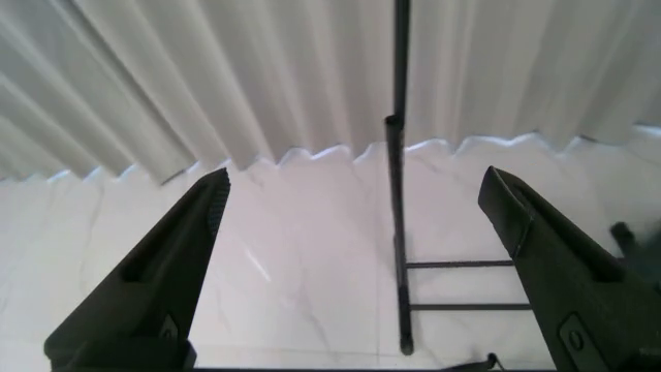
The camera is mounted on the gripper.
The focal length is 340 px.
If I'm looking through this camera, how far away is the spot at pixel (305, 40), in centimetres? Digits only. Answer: 114.1
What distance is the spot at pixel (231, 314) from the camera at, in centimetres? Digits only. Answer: 117.3
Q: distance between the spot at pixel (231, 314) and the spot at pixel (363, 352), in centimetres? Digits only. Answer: 47.0
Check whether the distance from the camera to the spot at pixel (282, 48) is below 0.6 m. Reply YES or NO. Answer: NO
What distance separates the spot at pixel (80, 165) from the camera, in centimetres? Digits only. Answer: 167.1
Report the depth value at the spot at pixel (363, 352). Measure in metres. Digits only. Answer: 1.030
